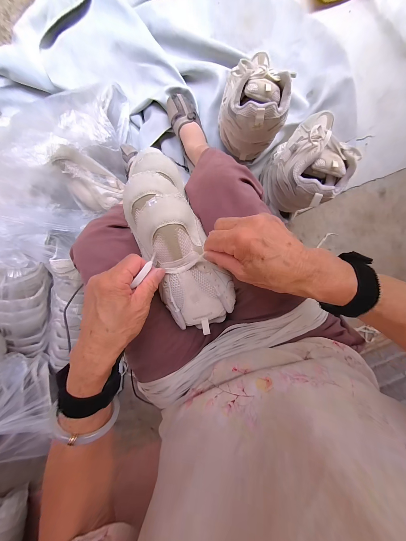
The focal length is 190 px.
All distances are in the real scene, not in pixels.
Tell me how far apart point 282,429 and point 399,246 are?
2.750 ft

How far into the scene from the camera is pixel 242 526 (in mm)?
156

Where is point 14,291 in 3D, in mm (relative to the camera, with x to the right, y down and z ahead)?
(-488, 54, 506)

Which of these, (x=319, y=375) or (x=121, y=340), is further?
(x=319, y=375)

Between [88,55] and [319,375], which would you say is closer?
[319,375]

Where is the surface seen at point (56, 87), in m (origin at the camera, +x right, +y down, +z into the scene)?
(-0.431, -0.537, 0.572)

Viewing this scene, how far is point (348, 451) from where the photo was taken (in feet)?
0.545

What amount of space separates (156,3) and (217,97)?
12.42 inches

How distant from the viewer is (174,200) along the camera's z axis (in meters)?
0.222

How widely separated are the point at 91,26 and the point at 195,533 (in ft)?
3.491

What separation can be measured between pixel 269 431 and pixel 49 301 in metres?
0.636

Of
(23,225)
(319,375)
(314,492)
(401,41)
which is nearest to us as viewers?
(314,492)

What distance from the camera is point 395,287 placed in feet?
0.588

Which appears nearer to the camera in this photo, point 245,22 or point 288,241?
point 288,241

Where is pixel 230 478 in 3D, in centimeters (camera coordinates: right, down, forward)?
(2.6, 20.0, 18.7)

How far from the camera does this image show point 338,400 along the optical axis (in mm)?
213

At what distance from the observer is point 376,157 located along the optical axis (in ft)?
2.184

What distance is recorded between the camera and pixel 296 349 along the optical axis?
288 millimetres

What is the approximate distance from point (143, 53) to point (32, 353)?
3.146 ft

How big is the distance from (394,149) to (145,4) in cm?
91.0

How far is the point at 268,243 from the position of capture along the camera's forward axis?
0.596 ft

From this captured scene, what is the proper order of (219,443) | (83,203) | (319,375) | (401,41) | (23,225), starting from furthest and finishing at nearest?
(401,41) → (83,203) → (23,225) → (319,375) → (219,443)

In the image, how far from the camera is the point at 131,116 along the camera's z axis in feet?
2.066
